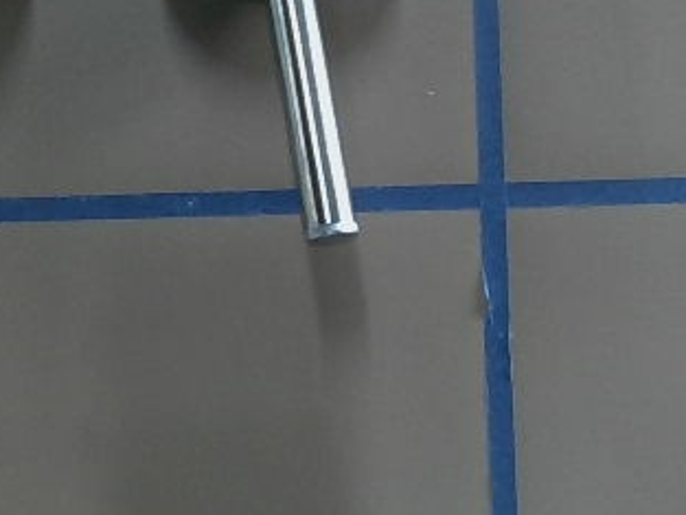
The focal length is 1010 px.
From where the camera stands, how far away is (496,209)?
39.1cm

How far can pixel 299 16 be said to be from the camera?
1.157 ft

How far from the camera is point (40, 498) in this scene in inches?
15.78

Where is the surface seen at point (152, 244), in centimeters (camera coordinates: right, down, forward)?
(-7.5, -0.5, 40.1)

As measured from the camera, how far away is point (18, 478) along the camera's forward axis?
1.318 feet

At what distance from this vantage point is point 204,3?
15.87 inches

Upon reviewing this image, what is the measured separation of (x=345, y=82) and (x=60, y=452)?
182 millimetres

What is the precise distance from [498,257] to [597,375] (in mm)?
58

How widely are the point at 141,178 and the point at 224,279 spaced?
52 millimetres

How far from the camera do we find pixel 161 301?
40.0 centimetres

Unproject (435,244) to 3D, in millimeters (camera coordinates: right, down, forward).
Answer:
(36, -5, 392)

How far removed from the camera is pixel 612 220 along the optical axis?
388 millimetres

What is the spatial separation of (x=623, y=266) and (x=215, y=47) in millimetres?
181

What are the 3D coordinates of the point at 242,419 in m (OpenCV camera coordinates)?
(-0.039, 0.062, 0.396)

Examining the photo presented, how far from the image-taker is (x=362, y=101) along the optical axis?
0.397m

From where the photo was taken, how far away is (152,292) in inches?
15.76

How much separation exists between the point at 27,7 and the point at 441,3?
0.168m

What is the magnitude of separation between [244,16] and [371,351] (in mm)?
142
